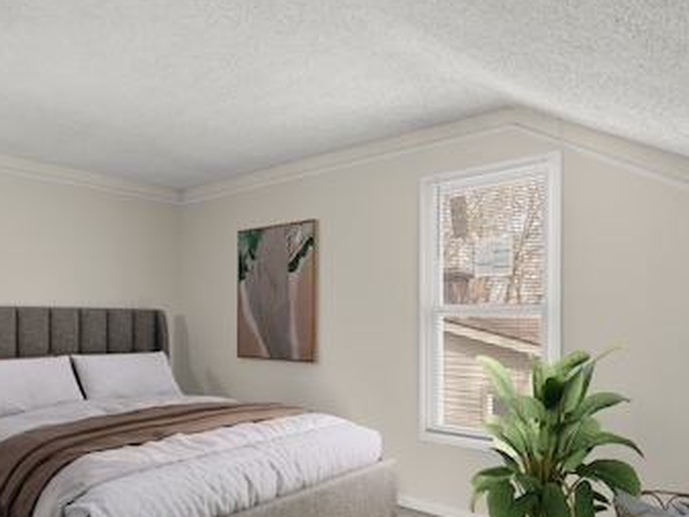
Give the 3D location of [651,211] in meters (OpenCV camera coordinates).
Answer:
(1.44, -0.20, 3.20)

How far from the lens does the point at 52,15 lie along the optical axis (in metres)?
2.20

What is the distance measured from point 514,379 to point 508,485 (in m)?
0.94

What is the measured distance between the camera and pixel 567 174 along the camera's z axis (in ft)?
11.3

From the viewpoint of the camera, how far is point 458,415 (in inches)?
145

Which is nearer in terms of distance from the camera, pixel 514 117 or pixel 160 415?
pixel 160 415

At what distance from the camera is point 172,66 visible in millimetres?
2720

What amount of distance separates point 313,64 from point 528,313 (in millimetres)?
1821

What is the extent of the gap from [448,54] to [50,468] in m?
2.34

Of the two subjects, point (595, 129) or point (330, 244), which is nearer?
point (595, 129)

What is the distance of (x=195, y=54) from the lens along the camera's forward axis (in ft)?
8.57

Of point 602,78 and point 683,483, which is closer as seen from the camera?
point 602,78

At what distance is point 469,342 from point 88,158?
2.94 m

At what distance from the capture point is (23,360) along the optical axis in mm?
3441

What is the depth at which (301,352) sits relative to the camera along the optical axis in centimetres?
424

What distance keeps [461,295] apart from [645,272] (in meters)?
0.96

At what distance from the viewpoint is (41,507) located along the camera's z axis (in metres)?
1.89

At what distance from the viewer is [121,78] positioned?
2.82 m

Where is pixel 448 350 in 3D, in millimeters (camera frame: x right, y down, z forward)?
(619, 594, 3783)

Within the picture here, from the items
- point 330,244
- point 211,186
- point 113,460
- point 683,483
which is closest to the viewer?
point 113,460

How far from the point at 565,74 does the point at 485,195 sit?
1.47 meters

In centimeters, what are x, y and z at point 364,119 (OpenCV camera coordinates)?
(8, -80, 364)

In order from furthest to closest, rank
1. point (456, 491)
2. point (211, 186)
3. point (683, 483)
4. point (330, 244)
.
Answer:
1. point (211, 186)
2. point (330, 244)
3. point (456, 491)
4. point (683, 483)
